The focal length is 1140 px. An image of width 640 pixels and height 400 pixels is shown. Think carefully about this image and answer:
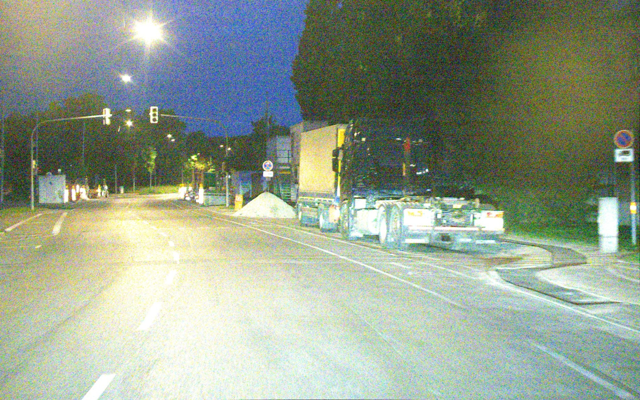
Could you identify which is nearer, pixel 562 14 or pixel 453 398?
pixel 453 398

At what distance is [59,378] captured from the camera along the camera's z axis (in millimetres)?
9601

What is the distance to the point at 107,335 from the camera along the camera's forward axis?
1245 centimetres

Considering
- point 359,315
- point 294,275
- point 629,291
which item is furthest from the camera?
point 294,275

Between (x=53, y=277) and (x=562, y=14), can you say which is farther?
(x=562, y=14)

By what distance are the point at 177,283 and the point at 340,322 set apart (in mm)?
6514

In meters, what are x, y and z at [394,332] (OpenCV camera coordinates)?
(0.84, 1.49, 12.53)

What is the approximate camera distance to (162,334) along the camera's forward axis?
40.2ft

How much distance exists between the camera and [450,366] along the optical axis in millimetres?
10155

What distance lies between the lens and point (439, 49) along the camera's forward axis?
48.6 m

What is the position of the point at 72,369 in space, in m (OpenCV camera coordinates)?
(-2.14, 1.51, 9.98)

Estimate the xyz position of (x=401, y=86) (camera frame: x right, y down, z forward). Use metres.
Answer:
(4.25, -5.55, 58.34)

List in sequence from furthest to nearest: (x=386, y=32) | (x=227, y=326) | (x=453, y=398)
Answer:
(x=386, y=32) > (x=227, y=326) > (x=453, y=398)

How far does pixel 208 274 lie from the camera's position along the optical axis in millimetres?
21097

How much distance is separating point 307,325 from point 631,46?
27.5 m

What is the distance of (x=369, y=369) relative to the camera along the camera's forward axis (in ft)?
32.3

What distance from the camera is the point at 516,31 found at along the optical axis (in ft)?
129

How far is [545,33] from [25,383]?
3227 cm

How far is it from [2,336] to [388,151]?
22.3 m

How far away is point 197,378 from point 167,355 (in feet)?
4.42

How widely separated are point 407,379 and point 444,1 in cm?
4461

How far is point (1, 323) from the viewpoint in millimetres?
14278

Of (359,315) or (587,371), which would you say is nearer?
(587,371)
